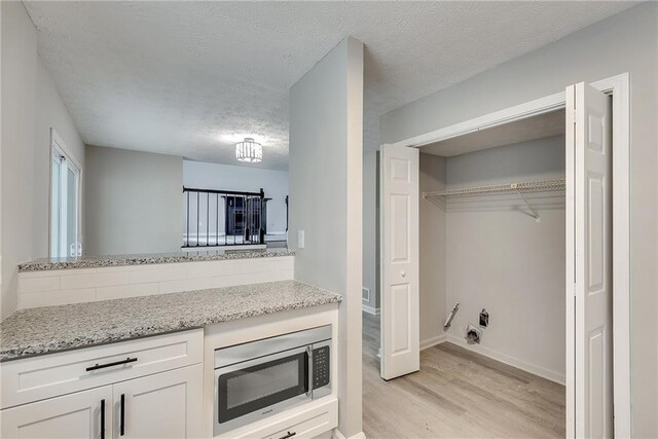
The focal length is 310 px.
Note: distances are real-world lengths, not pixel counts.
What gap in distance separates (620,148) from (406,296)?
1.82 meters

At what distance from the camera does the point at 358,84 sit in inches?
75.3

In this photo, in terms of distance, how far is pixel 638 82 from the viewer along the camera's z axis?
5.11ft

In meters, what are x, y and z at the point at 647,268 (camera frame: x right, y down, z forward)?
(1.60, 0.25, 1.53)

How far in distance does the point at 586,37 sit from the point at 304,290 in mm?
2275

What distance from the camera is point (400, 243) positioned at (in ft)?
9.12

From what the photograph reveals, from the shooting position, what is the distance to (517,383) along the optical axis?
2.64 meters

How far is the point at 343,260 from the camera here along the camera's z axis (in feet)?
6.22

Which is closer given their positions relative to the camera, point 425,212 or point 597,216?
point 597,216

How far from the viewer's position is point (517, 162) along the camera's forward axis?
3.03 m

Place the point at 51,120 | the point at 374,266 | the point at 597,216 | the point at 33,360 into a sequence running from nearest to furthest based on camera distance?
the point at 33,360 → the point at 597,216 → the point at 51,120 → the point at 374,266

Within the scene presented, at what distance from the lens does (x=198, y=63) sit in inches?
86.9

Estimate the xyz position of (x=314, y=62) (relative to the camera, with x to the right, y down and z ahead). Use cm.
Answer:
(-11, -112, 217)

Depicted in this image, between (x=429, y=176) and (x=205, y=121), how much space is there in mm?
2632

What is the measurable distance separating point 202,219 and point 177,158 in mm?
2961

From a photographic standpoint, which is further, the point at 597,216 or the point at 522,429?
the point at 522,429

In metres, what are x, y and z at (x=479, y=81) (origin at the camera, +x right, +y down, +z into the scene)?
(1.14, -1.04, 2.31)

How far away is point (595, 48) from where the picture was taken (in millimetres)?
1728

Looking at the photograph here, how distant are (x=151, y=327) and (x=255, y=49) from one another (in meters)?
1.77

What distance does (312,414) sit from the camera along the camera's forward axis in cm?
182

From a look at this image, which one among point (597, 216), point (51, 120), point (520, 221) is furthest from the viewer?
point (520, 221)

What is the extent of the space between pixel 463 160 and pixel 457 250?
1.03m

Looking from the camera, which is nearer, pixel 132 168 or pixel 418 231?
pixel 418 231
